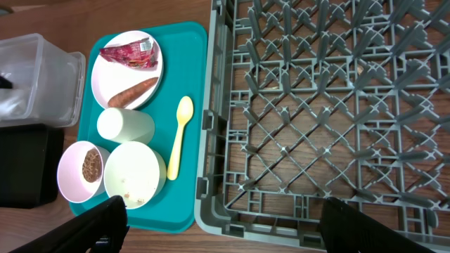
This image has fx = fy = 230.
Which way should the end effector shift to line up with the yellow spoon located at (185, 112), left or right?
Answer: left
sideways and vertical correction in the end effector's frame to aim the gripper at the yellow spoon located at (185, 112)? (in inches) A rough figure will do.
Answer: left 3; down 3
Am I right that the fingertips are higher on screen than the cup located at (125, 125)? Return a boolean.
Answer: false
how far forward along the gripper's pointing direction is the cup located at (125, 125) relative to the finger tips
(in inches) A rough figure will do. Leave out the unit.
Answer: 11
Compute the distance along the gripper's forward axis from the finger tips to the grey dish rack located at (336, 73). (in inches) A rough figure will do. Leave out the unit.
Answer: 11
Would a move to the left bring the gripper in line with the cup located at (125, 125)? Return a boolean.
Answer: true
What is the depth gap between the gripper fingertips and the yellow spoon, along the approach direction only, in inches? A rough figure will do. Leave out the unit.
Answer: 13
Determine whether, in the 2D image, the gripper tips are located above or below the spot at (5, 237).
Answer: above
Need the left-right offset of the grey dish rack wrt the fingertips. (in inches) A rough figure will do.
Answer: right 7
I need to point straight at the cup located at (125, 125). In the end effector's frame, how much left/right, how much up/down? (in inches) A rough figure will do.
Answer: left 7; down 4
